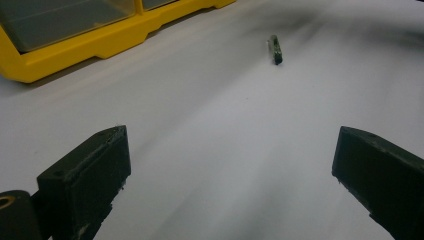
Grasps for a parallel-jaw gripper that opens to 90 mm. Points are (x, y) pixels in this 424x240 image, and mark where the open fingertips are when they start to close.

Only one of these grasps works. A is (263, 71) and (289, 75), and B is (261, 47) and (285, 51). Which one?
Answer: B

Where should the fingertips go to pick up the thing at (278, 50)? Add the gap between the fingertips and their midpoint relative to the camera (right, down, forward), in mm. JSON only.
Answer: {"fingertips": [[261, 50], [287, 53]], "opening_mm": 31, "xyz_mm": [72, -80, 252]}

